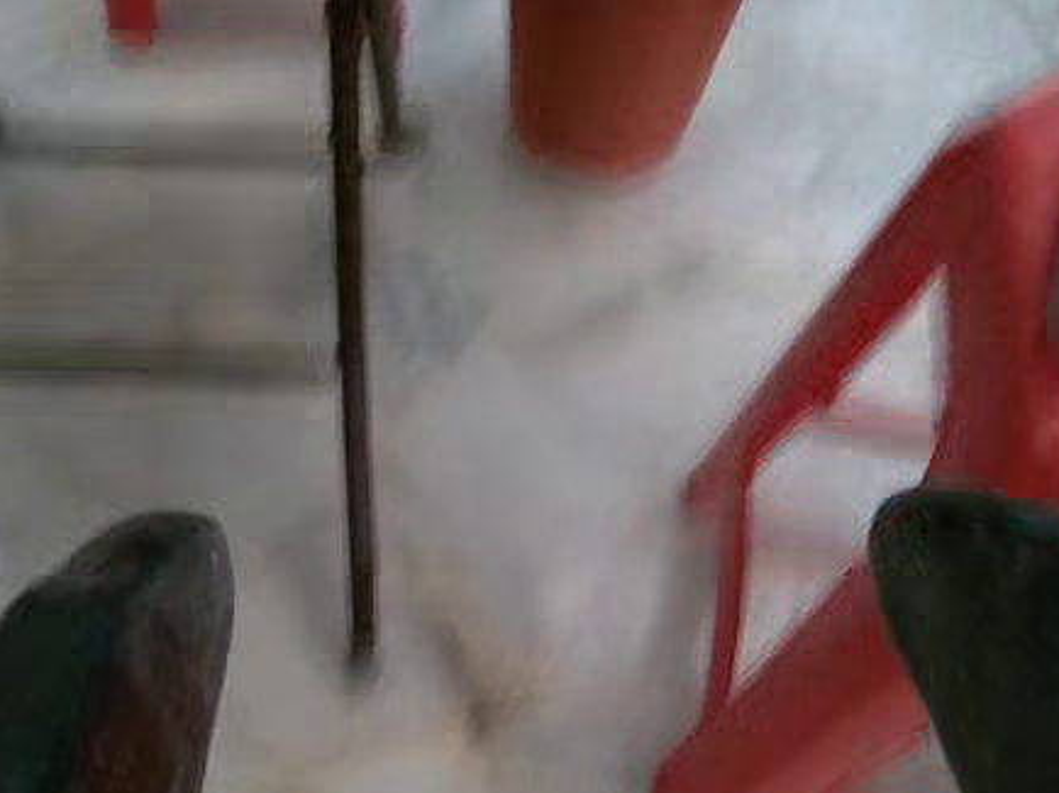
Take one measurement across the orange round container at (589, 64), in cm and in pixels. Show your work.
Actual span ≈ 19.9 cm
Edges: (508, 64), (713, 64)
Apparent span = 713 - 508 = 205 px
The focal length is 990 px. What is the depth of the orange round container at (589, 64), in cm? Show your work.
Depth = focal length * actual span / apparent span = 990 * 19.9 / 205 = 96.1 cm
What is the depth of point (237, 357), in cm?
88.8
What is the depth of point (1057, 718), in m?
0.07
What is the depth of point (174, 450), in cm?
86.6
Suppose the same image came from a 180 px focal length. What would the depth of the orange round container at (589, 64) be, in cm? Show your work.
Depth = focal length * actual span / apparent span = 180 * 19.9 / 205 = 17.5 cm
